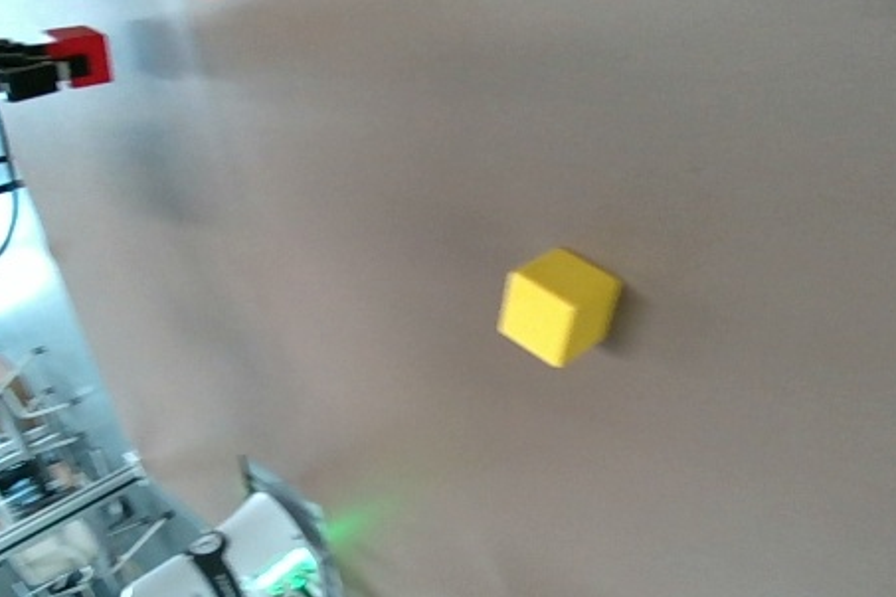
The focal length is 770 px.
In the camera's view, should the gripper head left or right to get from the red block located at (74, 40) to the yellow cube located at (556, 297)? right
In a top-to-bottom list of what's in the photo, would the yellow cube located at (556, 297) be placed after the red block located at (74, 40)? yes
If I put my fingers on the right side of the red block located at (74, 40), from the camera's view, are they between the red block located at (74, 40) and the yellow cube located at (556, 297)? yes
